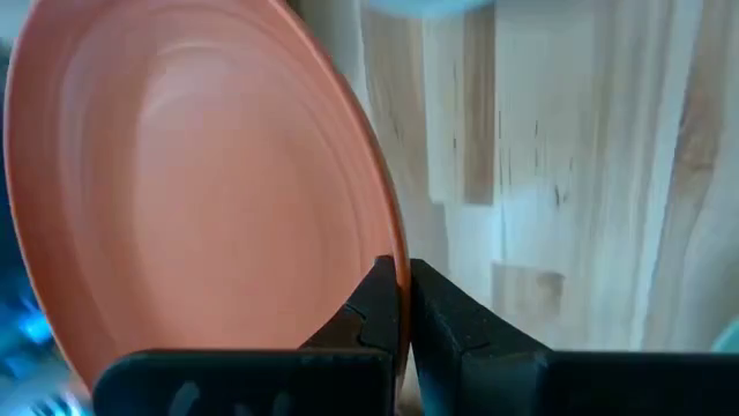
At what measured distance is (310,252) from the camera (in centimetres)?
13.4

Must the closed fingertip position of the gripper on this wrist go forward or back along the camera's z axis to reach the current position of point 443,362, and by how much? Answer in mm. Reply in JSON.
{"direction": "back", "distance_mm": 41}

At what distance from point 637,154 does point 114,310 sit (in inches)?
10.80

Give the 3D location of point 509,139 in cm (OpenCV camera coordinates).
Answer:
(8.2, -4.3, 22.2)

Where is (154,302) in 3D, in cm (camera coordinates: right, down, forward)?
(-10.4, 4.3, 17.7)

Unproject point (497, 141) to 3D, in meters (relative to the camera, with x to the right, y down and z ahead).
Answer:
(0.076, -0.042, 0.227)

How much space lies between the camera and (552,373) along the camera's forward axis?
1.45 inches

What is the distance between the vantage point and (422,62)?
235mm

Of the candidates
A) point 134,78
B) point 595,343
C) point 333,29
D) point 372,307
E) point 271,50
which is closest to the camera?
point 372,307

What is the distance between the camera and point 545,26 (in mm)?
193

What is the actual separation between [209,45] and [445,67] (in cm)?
14.7

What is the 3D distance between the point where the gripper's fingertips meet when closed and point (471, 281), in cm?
17.4

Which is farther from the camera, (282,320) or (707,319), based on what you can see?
(707,319)

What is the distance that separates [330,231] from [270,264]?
3.3 cm

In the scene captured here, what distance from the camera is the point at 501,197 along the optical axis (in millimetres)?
237

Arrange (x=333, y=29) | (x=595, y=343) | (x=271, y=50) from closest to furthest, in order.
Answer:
(x=271, y=50), (x=595, y=343), (x=333, y=29)

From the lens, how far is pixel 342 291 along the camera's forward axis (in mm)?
131

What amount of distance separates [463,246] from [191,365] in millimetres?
242

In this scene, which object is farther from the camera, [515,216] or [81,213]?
[515,216]

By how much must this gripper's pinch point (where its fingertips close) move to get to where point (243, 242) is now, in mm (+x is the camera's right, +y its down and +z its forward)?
(-61, -7, 38)

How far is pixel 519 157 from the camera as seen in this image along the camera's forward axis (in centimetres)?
22.3

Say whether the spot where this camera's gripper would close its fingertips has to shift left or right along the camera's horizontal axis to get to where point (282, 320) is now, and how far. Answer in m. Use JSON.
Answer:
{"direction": "left", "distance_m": 0.046}

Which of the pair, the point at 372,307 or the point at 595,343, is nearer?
the point at 372,307

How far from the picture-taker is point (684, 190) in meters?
0.185

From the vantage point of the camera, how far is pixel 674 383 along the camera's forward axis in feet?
0.119

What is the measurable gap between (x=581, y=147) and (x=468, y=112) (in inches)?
2.63

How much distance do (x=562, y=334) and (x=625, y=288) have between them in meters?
0.052
